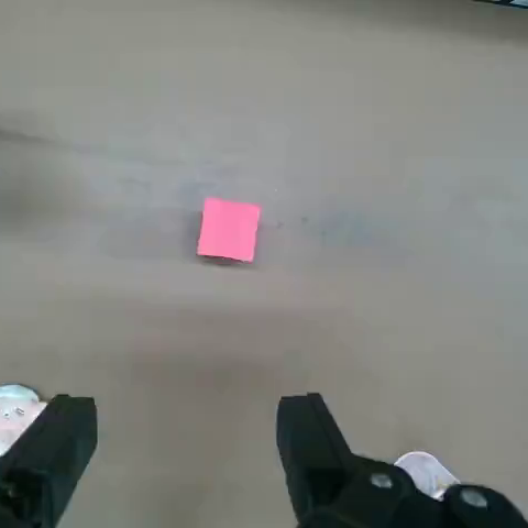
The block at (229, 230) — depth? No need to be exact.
18 inches
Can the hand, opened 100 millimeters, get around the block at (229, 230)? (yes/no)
yes
